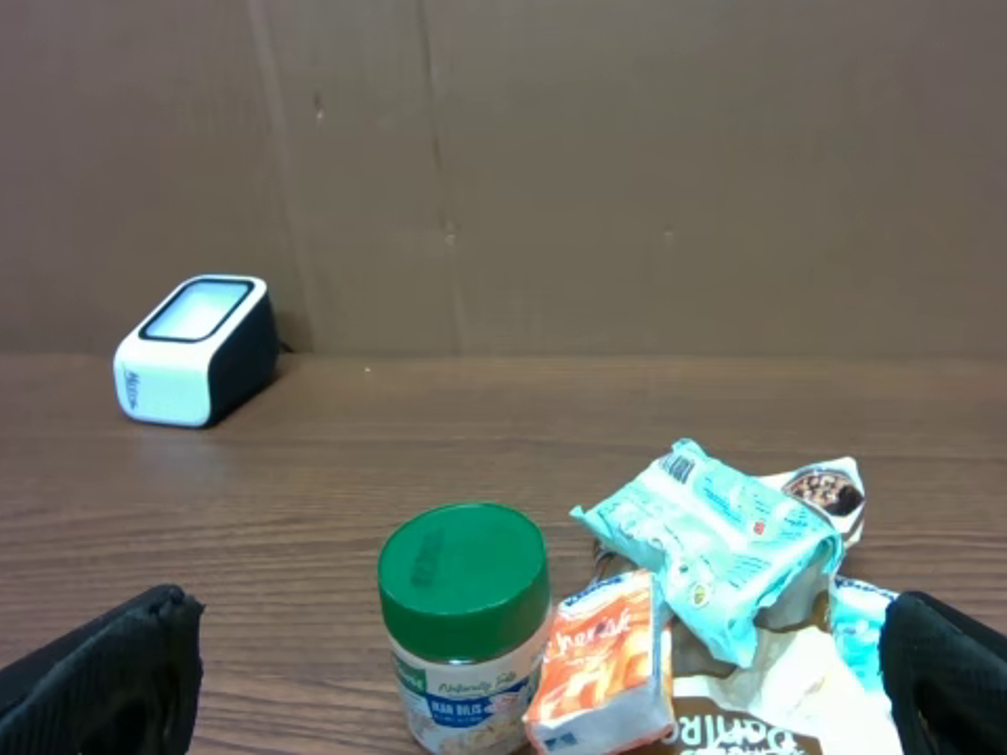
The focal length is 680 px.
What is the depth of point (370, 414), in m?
0.54
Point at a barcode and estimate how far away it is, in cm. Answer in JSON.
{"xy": [676, 464], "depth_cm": 34.1}
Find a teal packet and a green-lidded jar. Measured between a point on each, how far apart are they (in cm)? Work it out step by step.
Teal packet: pixel (703, 525), depth: about 30.2 cm
Green-lidded jar: pixel (462, 569), depth: about 25.3 cm
Offset across the image: about 10.0 cm
Depth offset = 30.2 - 25.3 = 4.9 cm
Total distance = sqrt(offset across the image^2 + depth offset^2) = sqrt(10.0^2 + 4.9^2) = 11.1 cm
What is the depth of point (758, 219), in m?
0.56
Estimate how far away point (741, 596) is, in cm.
25.6
